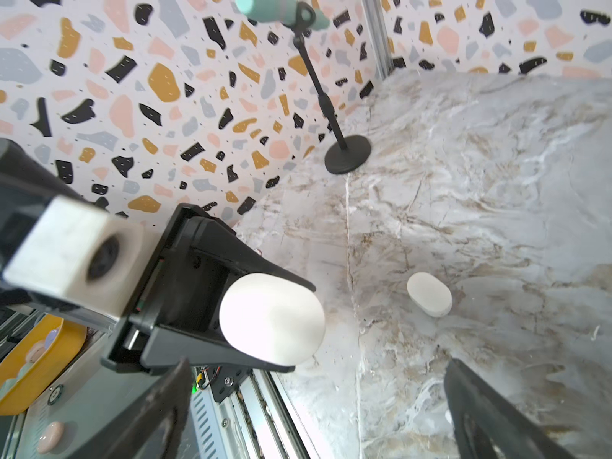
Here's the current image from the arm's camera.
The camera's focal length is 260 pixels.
**Which of the surface at (587,52) and the surface at (259,88) is at the front, depth-wise?
(1) the surface at (259,88) (2) the surface at (587,52)**
2

**For the log: distance between the surface at (500,96) and the surface at (440,17)?
(1) 16.4 centimetres (2) 34.9 centimetres (3) 23.9 centimetres (4) 51.0 centimetres**
3

**please estimate depth for the surface at (427,190)
(1) 45.4 centimetres (2) 20.9 centimetres**
1

**Tell me: the surface at (500,96) or the surface at (440,17), which is nearer the camera?
(1) the surface at (440,17) (2) the surface at (500,96)**
2

**Find out if the surface at (287,100) is farther than 50 centimetres from the camera
(1) Yes (2) No**
1

